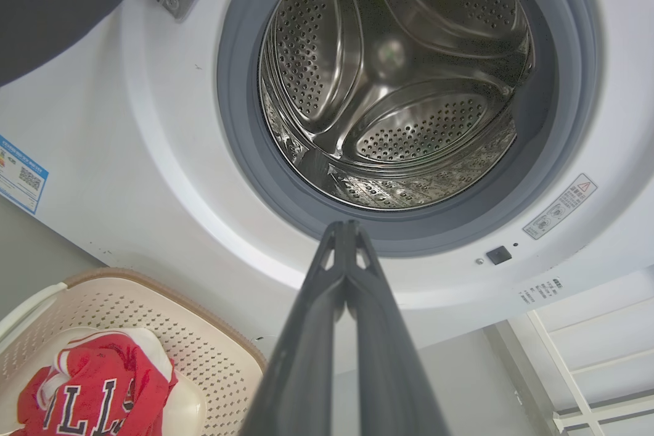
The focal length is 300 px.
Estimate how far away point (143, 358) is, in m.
0.359
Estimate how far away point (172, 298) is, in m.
0.388
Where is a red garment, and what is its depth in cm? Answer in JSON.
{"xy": [90, 398], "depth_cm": 29.2}
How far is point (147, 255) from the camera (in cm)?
42.0
